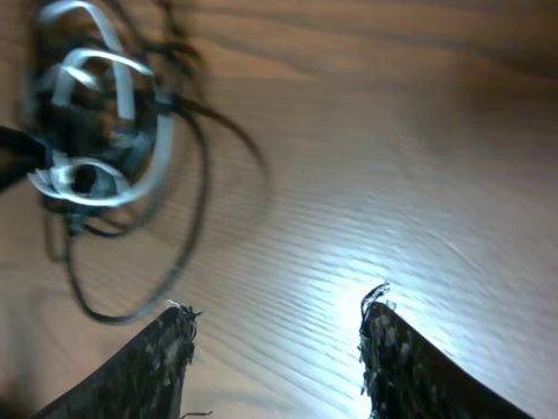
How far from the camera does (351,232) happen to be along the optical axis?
18.3cm

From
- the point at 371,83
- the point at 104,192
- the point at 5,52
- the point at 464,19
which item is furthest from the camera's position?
the point at 5,52

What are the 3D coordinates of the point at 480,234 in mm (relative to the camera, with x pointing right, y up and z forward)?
(82, -10, 156)

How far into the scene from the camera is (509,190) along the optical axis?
14.8 cm

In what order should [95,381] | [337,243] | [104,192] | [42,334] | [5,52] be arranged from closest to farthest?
[95,381] < [337,243] < [104,192] < [5,52] < [42,334]

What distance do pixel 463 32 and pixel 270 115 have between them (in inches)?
3.60

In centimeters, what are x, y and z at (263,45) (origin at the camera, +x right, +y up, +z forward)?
(-0.8, 8.3, 19.0)

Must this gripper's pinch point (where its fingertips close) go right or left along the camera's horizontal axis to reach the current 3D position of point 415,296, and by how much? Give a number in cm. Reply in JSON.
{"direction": "right", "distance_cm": 6.6}

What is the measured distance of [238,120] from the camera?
20.4 centimetres

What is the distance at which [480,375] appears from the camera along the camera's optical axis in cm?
16.4

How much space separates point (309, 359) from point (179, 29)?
0.199 meters

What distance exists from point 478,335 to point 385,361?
4.28 inches

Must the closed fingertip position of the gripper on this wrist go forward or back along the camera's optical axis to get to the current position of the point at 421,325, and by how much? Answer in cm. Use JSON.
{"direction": "forward", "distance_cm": 7.9}

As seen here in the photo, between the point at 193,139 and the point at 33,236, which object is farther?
the point at 33,236

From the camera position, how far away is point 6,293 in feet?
1.252

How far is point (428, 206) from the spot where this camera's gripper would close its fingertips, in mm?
103

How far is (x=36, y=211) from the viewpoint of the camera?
1.065ft

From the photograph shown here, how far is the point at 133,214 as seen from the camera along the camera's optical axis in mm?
260

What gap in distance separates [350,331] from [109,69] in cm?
22.1

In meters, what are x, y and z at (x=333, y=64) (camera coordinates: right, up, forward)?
(0.025, 0.067, 0.174)

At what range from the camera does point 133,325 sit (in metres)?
0.281

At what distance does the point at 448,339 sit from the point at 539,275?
0.046 metres

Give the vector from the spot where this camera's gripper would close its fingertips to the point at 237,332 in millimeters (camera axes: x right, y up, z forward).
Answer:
(-21, -40, 134)

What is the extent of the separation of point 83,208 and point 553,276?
291 mm

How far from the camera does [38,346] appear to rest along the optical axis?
36.4 cm

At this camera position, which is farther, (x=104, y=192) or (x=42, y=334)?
(x=42, y=334)

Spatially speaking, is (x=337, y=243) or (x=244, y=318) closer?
(x=337, y=243)
